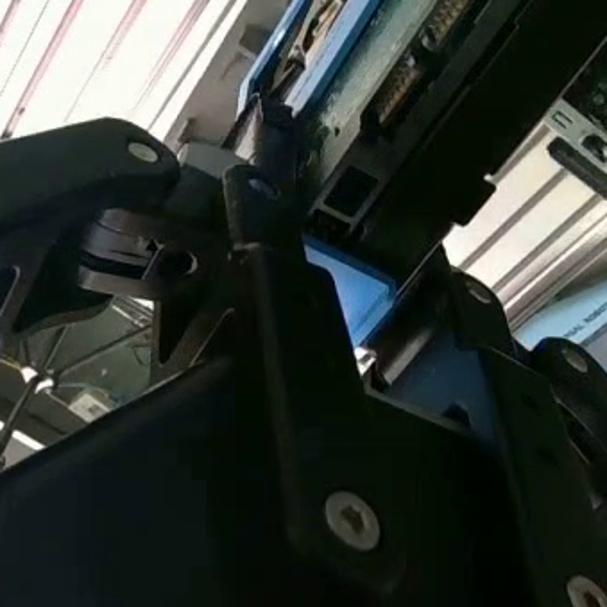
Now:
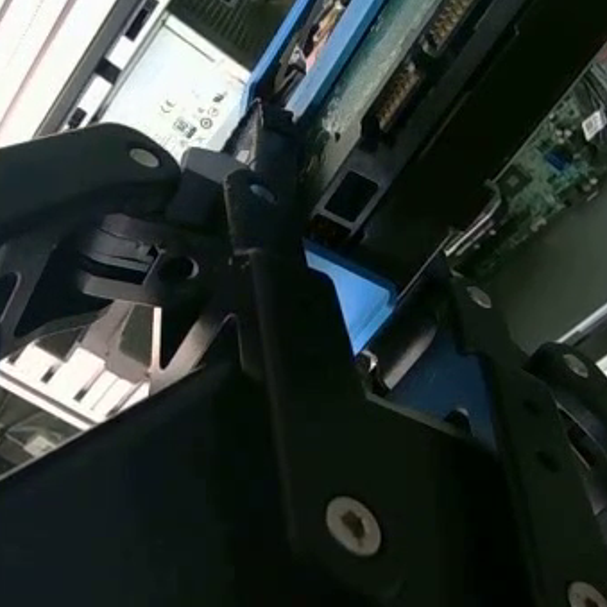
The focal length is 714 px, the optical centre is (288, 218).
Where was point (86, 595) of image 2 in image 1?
on the gripper
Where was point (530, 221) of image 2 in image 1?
out of view
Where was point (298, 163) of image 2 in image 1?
moved
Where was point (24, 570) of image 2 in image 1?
on the gripper
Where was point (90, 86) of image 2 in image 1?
out of view
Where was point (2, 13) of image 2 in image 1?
out of view
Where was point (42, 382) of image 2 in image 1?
hidden
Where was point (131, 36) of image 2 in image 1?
out of view
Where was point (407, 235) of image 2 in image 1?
moved
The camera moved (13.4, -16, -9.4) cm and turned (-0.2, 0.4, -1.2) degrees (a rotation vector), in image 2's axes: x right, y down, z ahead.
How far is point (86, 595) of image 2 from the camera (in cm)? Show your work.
Match in image 1: it moves with the camera, so can't triangulate
Depth ≈ 5.5 cm
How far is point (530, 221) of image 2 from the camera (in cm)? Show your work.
Match in image 1: out of view, so can't triangulate
Depth ≈ 57.5 cm
